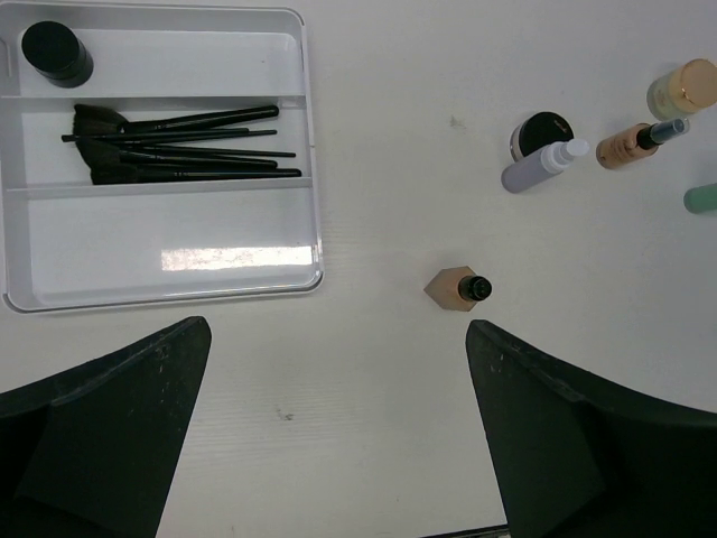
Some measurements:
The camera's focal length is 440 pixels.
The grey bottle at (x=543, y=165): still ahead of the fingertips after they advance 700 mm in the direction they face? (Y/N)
N
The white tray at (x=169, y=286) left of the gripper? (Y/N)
Y
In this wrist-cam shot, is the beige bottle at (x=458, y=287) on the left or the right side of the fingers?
right
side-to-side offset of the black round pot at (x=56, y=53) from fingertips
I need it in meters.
left 0.257 m
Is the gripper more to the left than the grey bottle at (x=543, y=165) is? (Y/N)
Y
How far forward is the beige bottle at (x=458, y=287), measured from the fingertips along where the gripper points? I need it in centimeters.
about 15.9 cm
